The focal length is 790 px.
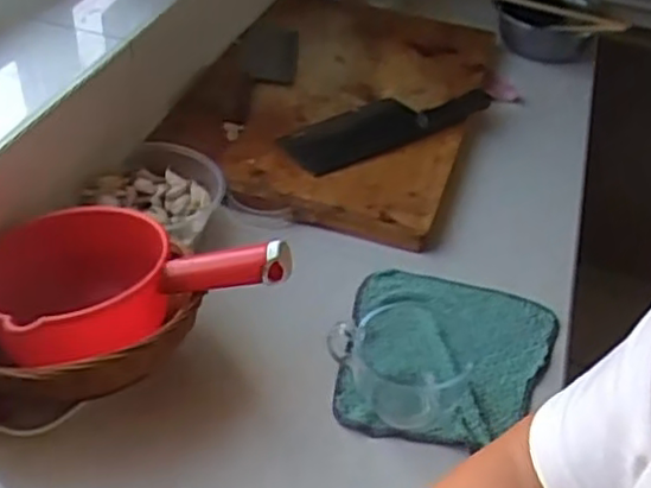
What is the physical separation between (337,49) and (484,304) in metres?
0.574

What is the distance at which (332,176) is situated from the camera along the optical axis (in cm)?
99.4

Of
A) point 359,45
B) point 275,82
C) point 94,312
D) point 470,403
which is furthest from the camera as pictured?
point 359,45

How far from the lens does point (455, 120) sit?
1.111 m

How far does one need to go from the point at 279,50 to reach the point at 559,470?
979mm

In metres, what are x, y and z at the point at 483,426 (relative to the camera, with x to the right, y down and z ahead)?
(0.146, 0.169, 0.730)

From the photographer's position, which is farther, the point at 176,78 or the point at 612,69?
the point at 612,69

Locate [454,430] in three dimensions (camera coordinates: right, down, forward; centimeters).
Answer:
(11.9, 17.1, 72.4)

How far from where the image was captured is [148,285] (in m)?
0.668

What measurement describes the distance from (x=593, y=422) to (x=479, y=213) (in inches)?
29.80

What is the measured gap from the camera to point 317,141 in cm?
103.8

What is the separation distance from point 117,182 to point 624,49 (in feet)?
3.007

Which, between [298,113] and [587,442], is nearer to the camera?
[587,442]

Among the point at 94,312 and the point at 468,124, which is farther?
the point at 468,124

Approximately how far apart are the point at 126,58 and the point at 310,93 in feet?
1.010

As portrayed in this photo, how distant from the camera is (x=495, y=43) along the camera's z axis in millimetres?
1339

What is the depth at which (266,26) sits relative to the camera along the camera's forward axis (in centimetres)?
130.2

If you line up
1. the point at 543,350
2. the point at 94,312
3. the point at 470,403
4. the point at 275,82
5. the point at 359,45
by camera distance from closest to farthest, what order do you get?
the point at 94,312 → the point at 470,403 → the point at 543,350 → the point at 275,82 → the point at 359,45

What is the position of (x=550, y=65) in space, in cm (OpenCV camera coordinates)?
(37.8, -29.9, 131.7)

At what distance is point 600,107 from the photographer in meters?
1.326

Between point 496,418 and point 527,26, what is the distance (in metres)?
0.817

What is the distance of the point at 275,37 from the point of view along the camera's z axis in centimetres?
126.3

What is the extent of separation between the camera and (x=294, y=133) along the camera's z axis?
1.055m
